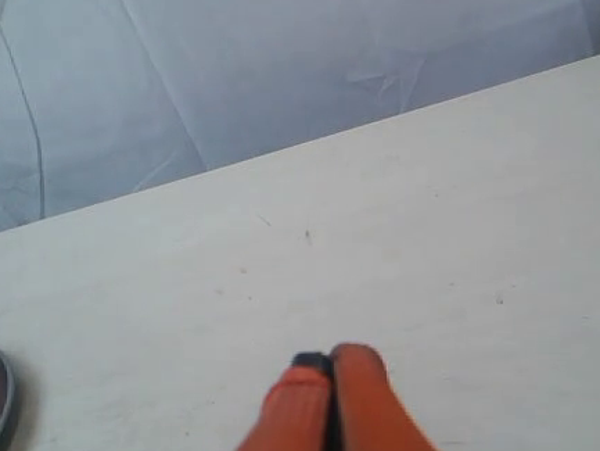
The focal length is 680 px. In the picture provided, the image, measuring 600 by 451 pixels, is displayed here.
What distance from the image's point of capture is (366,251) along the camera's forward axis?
19.79 inches

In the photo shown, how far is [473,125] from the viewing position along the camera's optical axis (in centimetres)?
61.5

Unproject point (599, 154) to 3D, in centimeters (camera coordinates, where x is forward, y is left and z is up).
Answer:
(50.6, -22.6, 5.3)

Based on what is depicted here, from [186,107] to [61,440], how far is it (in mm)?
483

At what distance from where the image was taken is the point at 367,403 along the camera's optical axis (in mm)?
96

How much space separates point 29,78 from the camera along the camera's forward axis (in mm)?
825

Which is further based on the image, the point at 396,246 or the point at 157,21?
the point at 157,21

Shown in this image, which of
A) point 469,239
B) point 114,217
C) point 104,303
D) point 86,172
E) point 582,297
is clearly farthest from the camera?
point 86,172

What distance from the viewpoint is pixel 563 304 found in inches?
15.30

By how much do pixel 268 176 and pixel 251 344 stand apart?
246mm

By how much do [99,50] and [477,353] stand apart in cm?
59.9

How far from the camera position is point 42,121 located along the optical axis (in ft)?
2.809

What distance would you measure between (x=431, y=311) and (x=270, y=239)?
0.183 metres

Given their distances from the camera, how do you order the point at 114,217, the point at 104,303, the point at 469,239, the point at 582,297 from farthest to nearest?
the point at 114,217 → the point at 104,303 → the point at 469,239 → the point at 582,297

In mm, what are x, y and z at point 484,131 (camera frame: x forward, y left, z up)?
(598, -163, 84)

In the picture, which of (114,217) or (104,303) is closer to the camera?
(104,303)

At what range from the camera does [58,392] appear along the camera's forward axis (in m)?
0.488

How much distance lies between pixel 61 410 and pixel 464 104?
0.442 metres

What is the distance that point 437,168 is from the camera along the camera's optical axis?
0.572 m

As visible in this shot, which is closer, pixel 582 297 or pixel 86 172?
pixel 582 297

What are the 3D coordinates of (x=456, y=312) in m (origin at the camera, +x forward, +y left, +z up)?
(0.414, -0.096, -0.053)

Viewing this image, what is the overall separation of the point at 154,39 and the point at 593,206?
533 mm

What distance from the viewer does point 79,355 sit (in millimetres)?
516
